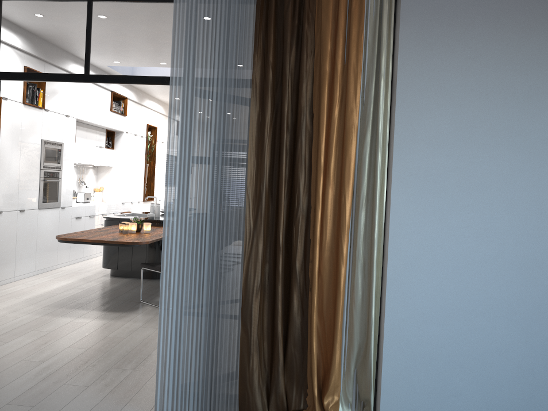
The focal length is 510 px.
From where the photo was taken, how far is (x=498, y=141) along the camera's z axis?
2.98 m

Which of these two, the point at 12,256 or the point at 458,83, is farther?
the point at 12,256

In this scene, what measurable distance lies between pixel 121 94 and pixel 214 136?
292 inches

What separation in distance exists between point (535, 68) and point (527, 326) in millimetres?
1512

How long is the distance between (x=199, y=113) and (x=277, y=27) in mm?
699

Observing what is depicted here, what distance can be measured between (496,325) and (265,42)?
2.14m

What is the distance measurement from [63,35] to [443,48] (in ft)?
8.20

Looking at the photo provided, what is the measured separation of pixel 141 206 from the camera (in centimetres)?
1141

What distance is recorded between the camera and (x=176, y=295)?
3.16m

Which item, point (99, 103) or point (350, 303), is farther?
point (99, 103)

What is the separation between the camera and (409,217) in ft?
9.98

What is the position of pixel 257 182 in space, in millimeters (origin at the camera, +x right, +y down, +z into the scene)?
(-98, -134, 2952)

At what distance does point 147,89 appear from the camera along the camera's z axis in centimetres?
1065

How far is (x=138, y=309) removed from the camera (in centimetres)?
574

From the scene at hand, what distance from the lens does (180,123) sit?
3.13m

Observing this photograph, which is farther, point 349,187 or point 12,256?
point 12,256

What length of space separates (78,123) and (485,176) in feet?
24.6

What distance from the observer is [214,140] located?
10.2 feet

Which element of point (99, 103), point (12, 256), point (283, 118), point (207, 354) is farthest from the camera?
point (99, 103)

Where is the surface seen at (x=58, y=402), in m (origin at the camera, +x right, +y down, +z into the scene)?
(-1.38, 1.26, 3.31)

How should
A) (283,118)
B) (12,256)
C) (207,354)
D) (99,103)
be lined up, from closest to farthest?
1. (283,118)
2. (207,354)
3. (12,256)
4. (99,103)

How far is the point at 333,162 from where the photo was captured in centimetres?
299

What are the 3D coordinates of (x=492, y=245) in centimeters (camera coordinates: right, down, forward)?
(129, 24, 300)
